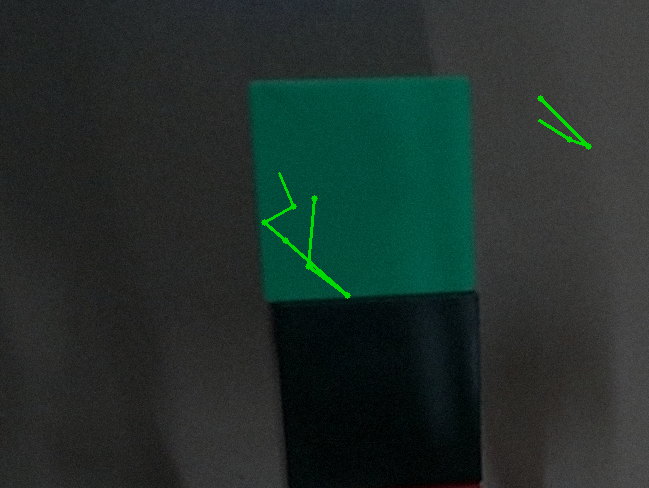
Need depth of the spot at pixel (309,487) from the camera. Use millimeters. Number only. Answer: 120
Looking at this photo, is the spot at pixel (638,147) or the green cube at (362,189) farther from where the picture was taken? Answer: spot at pixel (638,147)
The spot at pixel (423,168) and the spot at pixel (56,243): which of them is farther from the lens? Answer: spot at pixel (56,243)
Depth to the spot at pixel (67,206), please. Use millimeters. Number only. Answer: 157
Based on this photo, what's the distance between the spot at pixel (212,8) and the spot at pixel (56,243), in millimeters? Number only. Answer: 56
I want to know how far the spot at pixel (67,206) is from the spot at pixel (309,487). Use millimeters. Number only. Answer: 77
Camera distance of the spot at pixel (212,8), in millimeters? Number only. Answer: 152
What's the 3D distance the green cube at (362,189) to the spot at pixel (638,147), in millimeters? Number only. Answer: 73
